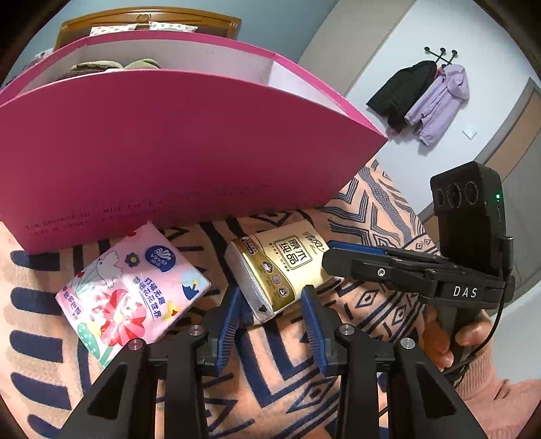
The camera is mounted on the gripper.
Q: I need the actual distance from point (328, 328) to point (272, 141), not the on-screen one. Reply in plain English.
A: The actual distance between point (328, 328) and point (272, 141) is close to 9.7 centimetres.
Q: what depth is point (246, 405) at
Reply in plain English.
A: Point (246, 405) sits 9.1 centimetres from the camera.
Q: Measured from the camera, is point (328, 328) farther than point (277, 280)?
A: no
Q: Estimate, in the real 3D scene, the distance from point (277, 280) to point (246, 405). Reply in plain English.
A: The Euclidean distance from point (277, 280) to point (246, 405) measures 7.9 centimetres.
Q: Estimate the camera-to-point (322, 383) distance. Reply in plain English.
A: The camera is separated from point (322, 383) by 11.6 centimetres.
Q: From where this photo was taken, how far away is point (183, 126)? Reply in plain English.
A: Seen from the camera, point (183, 126) lies at a depth of 7.3 centimetres.
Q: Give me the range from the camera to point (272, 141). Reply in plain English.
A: Point (272, 141) lies at roughly 10.5 centimetres from the camera.
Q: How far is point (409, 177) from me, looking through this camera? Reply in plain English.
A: In this image, the depth of point (409, 177) is roughly 118.7 centimetres.
